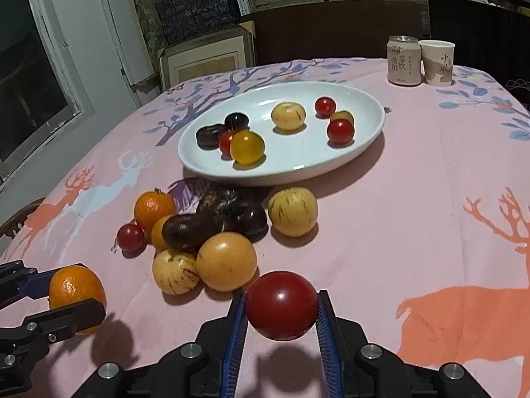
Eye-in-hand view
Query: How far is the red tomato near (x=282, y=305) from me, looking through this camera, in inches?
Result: Estimated at 4.1 inches.
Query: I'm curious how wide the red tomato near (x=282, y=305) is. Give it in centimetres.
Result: Maybe 3.0 centimetres.
